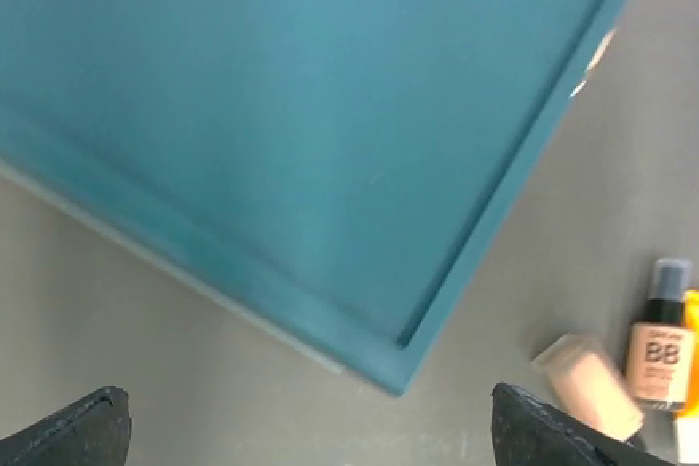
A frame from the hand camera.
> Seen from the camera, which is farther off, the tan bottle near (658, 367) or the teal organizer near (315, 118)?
The tan bottle
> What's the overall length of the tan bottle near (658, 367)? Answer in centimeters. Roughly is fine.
10 cm
